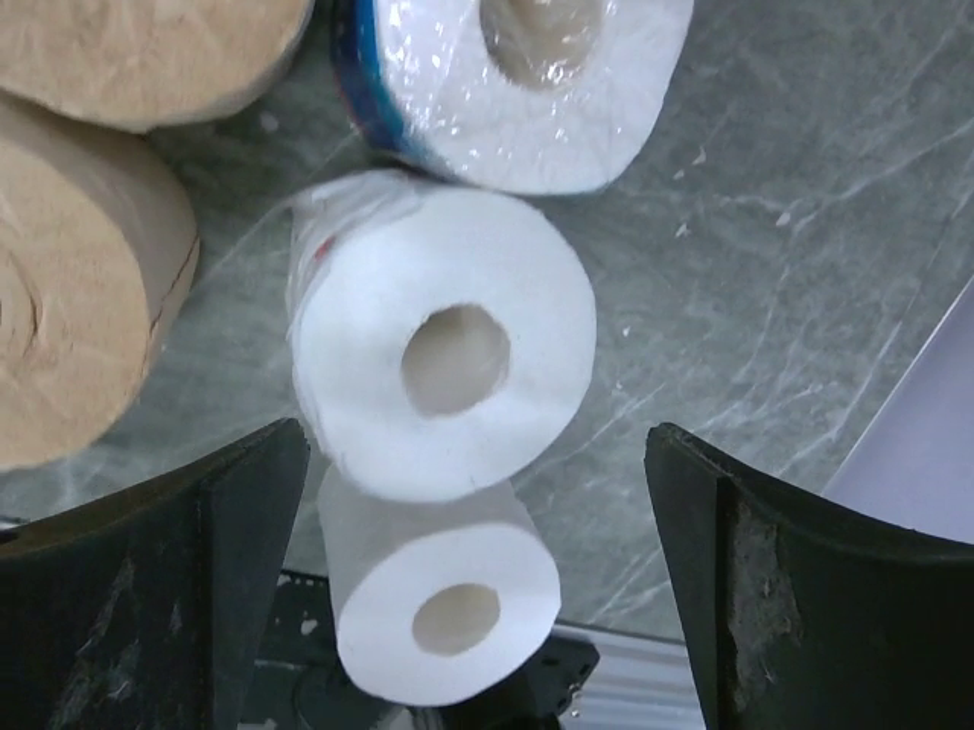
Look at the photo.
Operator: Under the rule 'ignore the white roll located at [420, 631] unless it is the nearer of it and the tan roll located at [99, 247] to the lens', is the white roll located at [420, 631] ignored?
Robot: yes
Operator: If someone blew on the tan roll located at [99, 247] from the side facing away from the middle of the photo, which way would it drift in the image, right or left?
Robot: right
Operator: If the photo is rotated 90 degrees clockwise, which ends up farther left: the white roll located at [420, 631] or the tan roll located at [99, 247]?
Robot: the white roll
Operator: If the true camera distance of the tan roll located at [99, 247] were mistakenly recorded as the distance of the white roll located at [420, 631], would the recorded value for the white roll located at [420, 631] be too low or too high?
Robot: too low
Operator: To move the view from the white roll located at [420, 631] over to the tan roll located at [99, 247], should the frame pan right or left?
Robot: left
